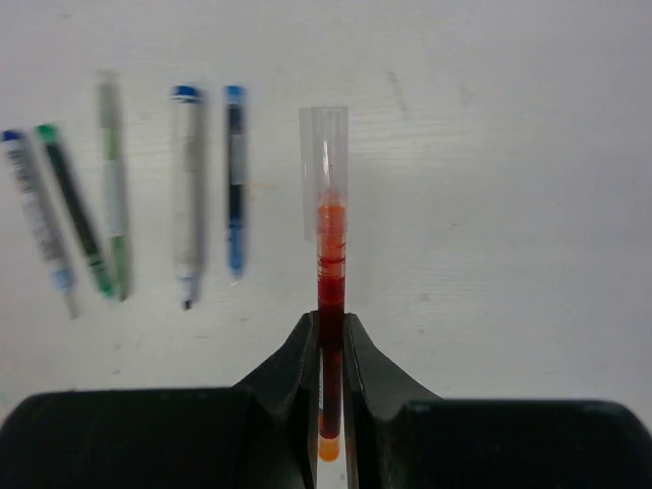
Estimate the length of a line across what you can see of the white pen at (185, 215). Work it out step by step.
Physical size: about 13.9 cm
Endpoints: (185, 86), (185, 309)
Size in the image = 309 - 86 = 223 px
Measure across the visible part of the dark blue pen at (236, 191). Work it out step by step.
Physical size: about 11.8 cm
Endpoints: (235, 85), (238, 277)
Size in the image = sqrt((238 - 235)^2 + (277 - 85)^2) = 192 px
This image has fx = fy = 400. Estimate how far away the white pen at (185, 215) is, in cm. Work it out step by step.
Distance from the camera = focal length * physical size / size in the image = 400 * 13.9 / 223 = 24.9 cm
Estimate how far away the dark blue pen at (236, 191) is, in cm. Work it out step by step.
Distance from the camera = focal length * physical size / size in the image = 400 * 11.8 / 192 = 24.6 cm
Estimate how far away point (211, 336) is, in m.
0.273
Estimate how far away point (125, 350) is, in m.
0.279
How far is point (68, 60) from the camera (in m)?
0.242
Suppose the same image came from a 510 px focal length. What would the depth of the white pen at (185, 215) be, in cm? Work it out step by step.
Distance from the camera = focal length * physical size / size in the image = 510 * 13.9 / 223 = 31.8 cm
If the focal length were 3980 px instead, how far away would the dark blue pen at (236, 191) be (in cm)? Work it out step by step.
Distance from the camera = focal length * physical size / size in the image = 3980 * 11.8 / 192 = 244.6 cm
